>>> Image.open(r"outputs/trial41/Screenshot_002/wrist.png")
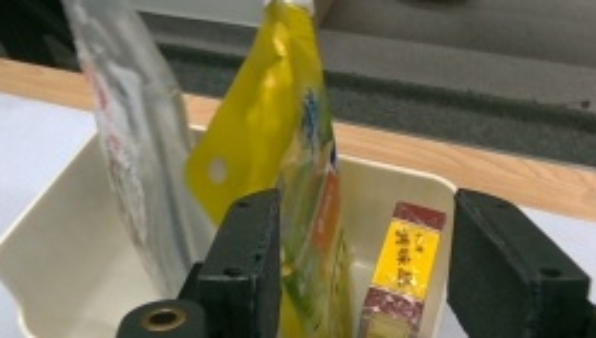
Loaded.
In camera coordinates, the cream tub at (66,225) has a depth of 32.4 cm.
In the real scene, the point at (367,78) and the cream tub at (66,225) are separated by 127.7 cm, point to point.
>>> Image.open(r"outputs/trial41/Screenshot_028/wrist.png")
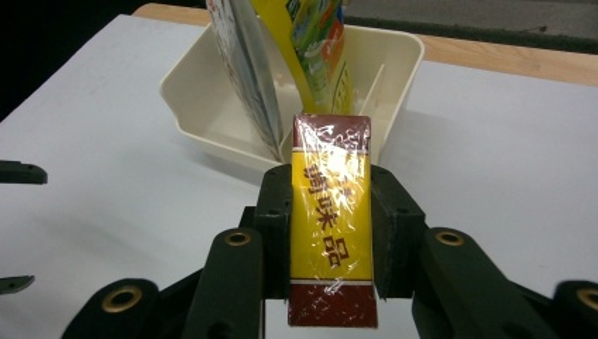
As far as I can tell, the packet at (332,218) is 9.0 cm from the camera.
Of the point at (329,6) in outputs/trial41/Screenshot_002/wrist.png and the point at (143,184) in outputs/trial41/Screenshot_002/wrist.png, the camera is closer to the point at (143,184) in outputs/trial41/Screenshot_002/wrist.png.
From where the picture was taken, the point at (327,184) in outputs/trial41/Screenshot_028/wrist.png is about 9.2 cm away.
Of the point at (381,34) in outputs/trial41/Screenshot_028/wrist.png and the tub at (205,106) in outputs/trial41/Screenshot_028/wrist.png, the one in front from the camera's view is the point at (381,34) in outputs/trial41/Screenshot_028/wrist.png.
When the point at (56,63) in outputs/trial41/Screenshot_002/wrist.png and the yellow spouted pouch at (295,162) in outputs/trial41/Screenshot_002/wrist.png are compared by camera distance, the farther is the point at (56,63) in outputs/trial41/Screenshot_002/wrist.png.
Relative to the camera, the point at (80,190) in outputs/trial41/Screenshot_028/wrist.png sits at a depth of 37.6 cm.
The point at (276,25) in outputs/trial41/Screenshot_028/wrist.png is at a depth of 15.4 cm.
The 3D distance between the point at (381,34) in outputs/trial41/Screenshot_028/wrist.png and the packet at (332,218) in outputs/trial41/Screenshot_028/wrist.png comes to 24.6 cm.
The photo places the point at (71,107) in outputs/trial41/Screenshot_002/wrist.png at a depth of 53.5 cm.
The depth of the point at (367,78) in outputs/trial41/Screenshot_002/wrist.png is 151.8 cm.
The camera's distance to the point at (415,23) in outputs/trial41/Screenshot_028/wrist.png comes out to 132.5 cm.
